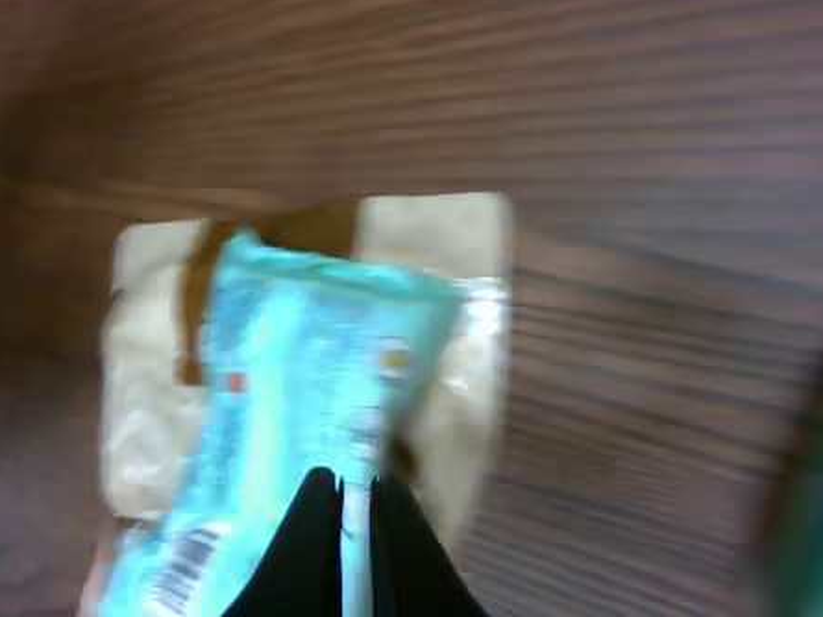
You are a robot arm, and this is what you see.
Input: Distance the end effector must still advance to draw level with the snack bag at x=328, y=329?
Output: 6.0 cm
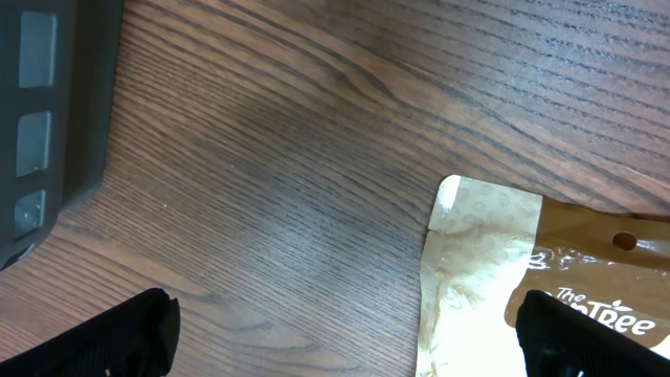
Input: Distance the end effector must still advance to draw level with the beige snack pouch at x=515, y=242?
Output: 6.0 cm
